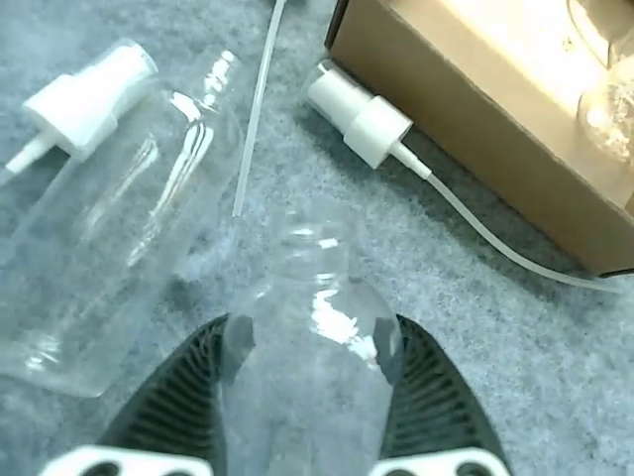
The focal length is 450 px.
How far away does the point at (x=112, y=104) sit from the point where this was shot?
Along the camera's viewing axis, the point at (x=112, y=104) is 6.1 in out.
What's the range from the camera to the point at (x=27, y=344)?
The point at (x=27, y=344) lies at roughly 5.5 in from the camera.
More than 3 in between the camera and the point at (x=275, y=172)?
yes
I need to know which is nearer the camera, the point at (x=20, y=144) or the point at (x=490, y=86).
Of the point at (x=490, y=86) and the point at (x=20, y=144), the one nearer the lens is the point at (x=20, y=144).
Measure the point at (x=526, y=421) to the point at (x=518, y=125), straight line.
Between the point at (x=526, y=421) and the point at (x=518, y=125), the distance is 4.2 in.
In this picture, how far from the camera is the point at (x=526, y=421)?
The point at (x=526, y=421) is at a depth of 6.6 in.
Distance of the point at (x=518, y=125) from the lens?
From the viewpoint of this photo, the point at (x=518, y=125) is 5.9 in away.
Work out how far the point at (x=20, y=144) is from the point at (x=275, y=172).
The point at (x=275, y=172) lies at a distance from the point at (x=20, y=144) of about 3.5 in.
